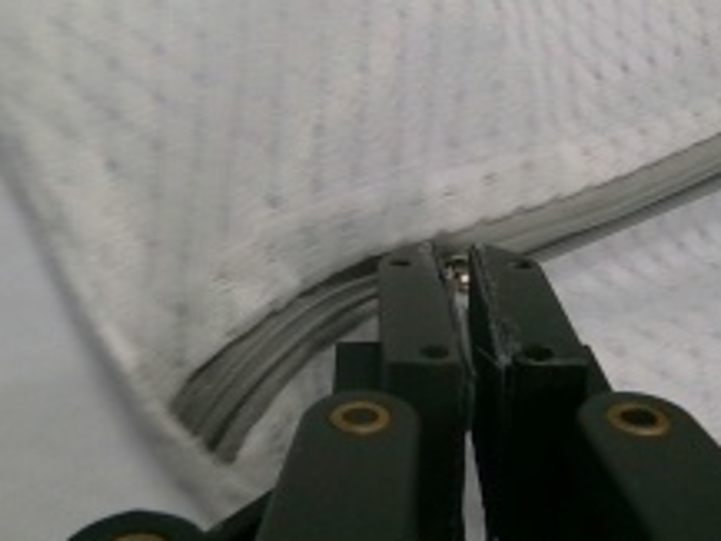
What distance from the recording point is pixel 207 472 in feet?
0.328

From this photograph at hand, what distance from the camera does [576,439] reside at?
71mm

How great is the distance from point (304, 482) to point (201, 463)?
0.041 metres

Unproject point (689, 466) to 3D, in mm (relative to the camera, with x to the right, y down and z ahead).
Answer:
(30, 18, 63)

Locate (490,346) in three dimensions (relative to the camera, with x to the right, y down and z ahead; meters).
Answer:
(0.015, 0.009, 0.084)

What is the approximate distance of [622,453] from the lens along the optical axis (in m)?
0.066

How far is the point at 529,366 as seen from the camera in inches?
3.03

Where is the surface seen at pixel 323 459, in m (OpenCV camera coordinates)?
(-0.003, 0.018, 0.067)

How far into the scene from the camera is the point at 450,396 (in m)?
0.082

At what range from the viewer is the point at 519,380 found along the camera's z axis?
0.077 m

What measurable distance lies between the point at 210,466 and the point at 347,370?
2.6 cm

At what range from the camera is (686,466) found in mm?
63

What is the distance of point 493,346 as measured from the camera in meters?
0.083

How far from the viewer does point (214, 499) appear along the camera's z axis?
0.324ft
